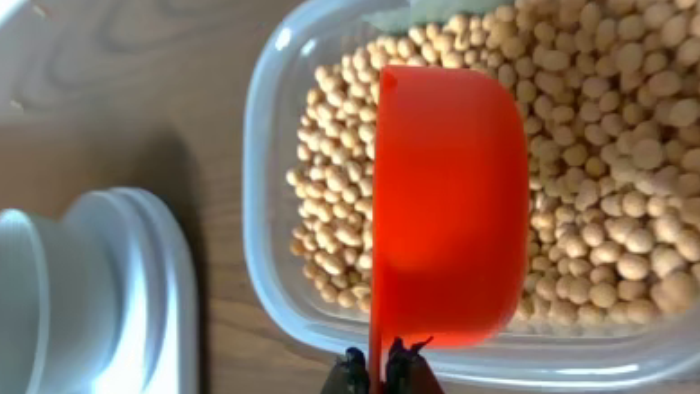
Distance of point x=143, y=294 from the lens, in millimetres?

330

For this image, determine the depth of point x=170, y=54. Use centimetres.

40.2

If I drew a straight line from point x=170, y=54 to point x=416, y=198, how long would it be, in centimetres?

34.3

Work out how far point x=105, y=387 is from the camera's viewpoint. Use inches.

13.7

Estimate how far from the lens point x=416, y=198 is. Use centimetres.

10.1

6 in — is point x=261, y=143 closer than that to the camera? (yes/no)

no

